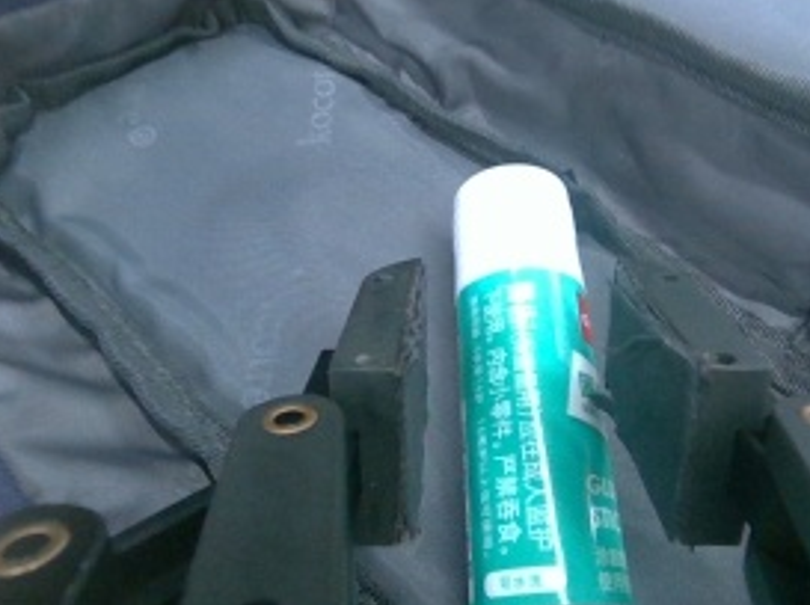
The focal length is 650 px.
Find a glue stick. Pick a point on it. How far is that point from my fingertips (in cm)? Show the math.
Where the fingertips would meet: at (515, 324), depth ≈ 11.2 cm
Glue stick: at (550, 582), depth ≈ 9.0 cm
Forward = object depth - fingertip depth = 9.0 - 11.2 = -2.2 cm
Right of the fingertips ≈ 0.3 cm
Down from the fingertips ≈ 3.5 cm
Straight-line distance = √(forward² + right² + down²) = √((-2.2)² + 0.3² + 3.5²) = 4.1 cm
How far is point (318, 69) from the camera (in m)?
0.177
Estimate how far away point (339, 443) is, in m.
0.065
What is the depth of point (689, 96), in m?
0.140
